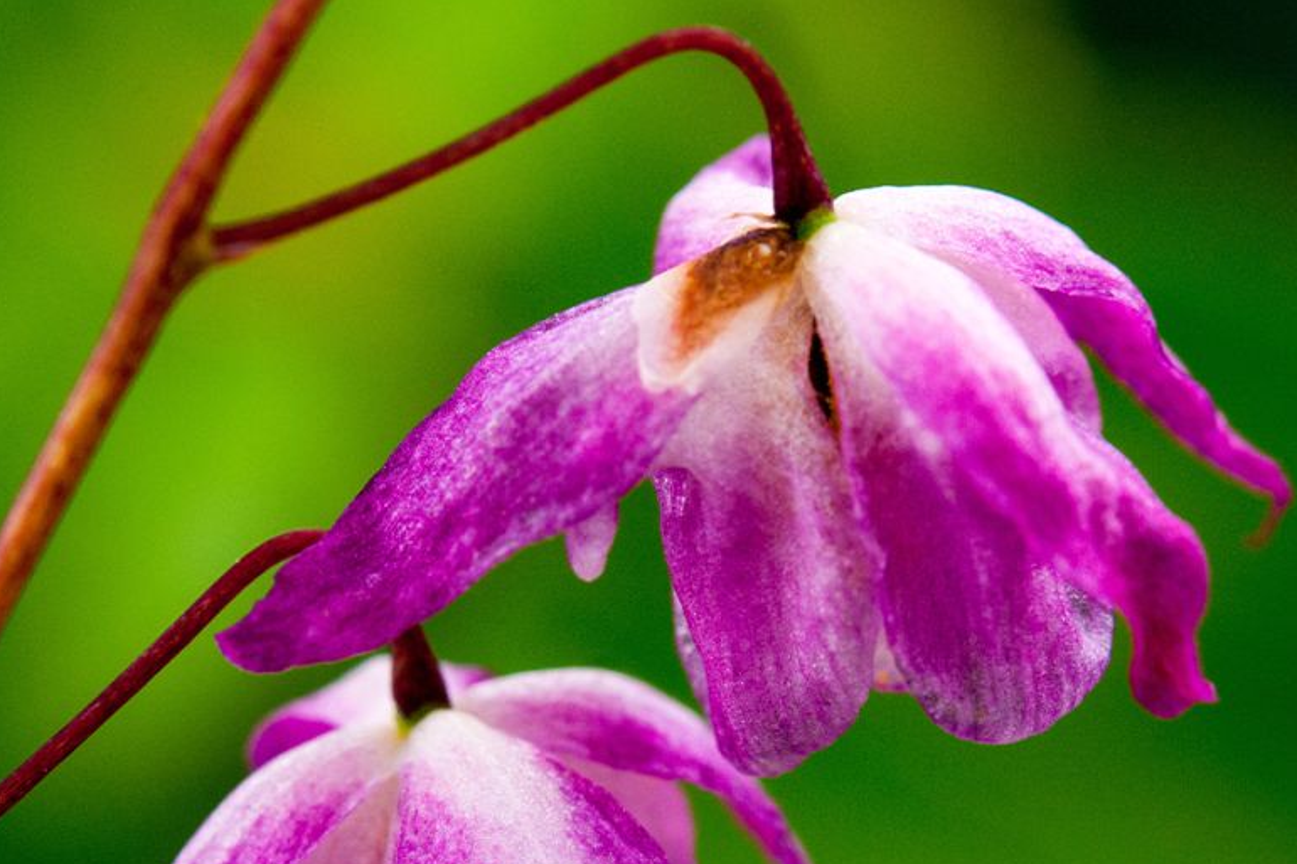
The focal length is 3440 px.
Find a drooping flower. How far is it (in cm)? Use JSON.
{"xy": [817, 469], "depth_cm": 7.6}
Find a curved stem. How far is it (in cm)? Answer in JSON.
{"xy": [558, 98], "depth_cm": 7.1}
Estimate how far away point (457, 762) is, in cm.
8.0
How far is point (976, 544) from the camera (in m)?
0.075
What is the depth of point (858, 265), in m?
0.075
